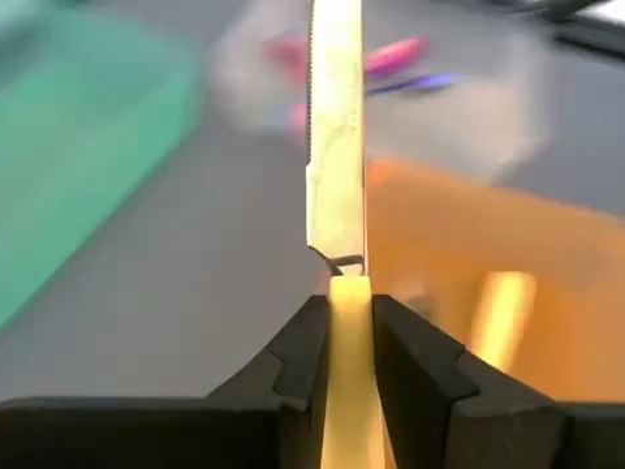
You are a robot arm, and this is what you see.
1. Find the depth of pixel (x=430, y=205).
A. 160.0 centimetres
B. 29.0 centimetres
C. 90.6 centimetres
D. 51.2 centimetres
B
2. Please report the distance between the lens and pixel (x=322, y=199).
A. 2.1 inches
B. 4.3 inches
B
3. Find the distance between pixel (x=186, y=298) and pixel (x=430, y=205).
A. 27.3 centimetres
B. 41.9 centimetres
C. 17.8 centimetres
C
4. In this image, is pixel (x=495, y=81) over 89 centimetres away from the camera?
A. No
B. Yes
A
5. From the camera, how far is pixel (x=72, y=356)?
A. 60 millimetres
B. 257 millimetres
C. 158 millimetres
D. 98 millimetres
B
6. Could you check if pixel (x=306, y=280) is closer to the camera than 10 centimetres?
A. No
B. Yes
A
